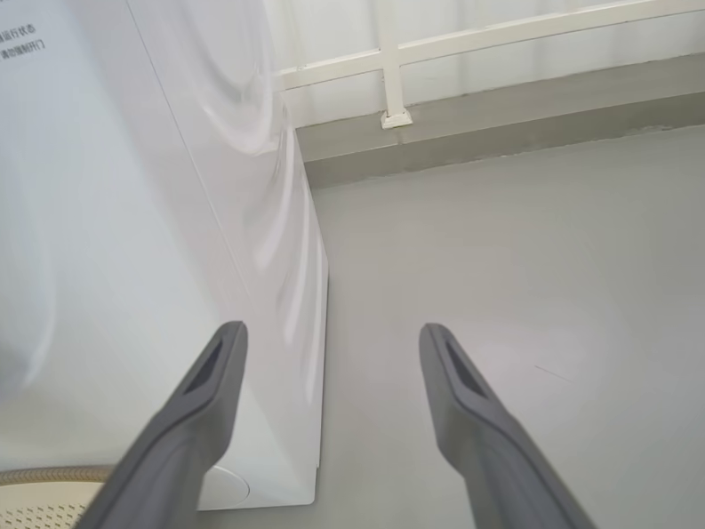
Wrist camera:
How much greater is the camera distance to the spot at column 307, row 141 than to the spot at column 328, row 216 (metres)? Return JSON.
Answer: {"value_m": 0.174}
Give me the range from the camera to the spot at column 415, row 144. [metres] Return JSON.
Answer: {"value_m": 1.046}
Depth check: is the spot at column 146, row 190 in front of the spot at column 320, row 42 from the camera's point of view? Return JSON.
Answer: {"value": true}
How far into the scene is the spot at column 394, row 338, counting from the camera (metres)? Return JSON.
Answer: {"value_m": 0.651}
please estimate depth for the spot at column 193, row 12
[metres] Return JSON.
Answer: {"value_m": 0.315}
